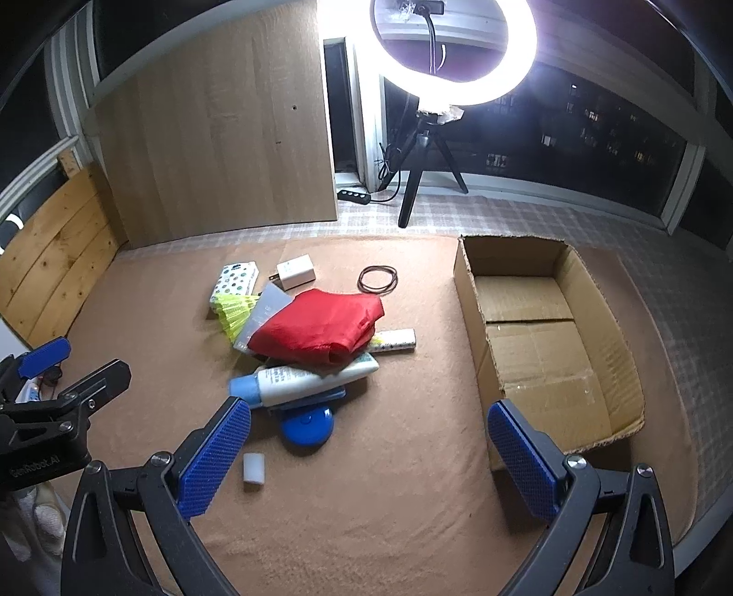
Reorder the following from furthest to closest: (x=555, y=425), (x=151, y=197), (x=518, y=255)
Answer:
(x=151, y=197) > (x=518, y=255) > (x=555, y=425)

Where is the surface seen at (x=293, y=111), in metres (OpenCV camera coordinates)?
(-0.114, -0.320, 0.340)

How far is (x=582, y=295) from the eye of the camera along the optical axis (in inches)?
11.09

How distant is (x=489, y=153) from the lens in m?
0.478

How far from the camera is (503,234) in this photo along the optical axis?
1.392 feet

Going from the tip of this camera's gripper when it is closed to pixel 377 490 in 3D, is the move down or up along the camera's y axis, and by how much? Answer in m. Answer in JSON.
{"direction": "down", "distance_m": 0.115}

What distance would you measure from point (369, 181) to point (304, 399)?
427 millimetres

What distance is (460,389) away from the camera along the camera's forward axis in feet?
0.886

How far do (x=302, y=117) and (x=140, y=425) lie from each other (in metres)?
0.495

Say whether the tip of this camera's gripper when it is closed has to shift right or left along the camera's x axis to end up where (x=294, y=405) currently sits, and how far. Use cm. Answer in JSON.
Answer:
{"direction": "left", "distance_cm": 6.9}

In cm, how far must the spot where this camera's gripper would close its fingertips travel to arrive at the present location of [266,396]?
14.1

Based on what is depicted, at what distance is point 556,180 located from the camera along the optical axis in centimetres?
48.8

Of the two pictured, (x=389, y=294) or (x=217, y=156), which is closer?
(x=389, y=294)

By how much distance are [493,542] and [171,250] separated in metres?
0.698

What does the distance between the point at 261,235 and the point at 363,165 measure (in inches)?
9.32

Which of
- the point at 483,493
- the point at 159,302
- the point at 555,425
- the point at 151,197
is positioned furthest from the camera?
the point at 151,197

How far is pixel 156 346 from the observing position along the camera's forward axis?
1.084 feet

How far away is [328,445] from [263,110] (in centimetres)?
47.7

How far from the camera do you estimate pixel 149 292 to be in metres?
0.407

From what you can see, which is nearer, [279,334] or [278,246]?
[279,334]

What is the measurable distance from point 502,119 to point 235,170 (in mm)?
518

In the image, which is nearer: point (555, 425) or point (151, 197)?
point (555, 425)

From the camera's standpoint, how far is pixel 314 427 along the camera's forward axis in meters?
0.244

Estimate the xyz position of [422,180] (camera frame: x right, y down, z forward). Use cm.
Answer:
(11.3, -28.4, 52.6)

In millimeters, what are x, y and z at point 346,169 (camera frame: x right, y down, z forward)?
(-44, -315, 539)

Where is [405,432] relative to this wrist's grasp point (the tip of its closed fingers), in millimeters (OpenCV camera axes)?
(35, 70, 120)

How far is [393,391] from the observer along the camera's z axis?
27.6 centimetres
